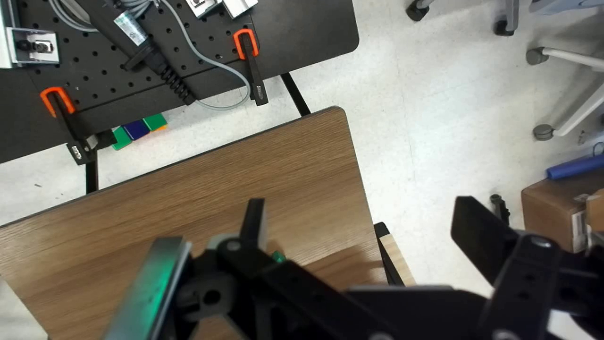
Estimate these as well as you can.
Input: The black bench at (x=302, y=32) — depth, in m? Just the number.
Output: 0.526
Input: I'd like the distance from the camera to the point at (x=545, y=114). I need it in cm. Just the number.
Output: 154.8
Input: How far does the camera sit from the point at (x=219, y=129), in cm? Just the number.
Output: 135.5
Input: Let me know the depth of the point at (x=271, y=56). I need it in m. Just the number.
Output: 0.529
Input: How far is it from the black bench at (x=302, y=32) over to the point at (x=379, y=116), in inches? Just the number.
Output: 36.3
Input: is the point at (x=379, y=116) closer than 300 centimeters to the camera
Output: yes
